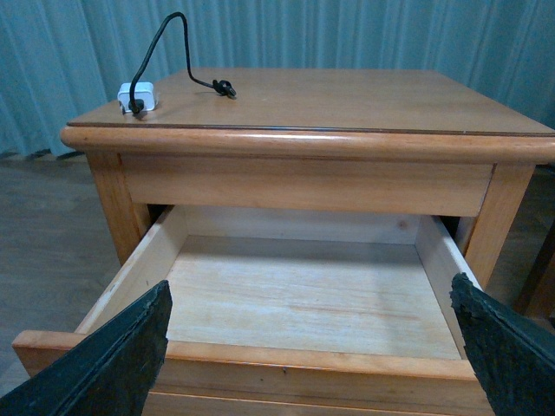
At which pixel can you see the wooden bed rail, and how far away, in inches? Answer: No wooden bed rail visible.
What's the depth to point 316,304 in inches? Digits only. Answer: 15.8
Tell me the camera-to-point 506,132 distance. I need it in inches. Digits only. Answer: 12.4
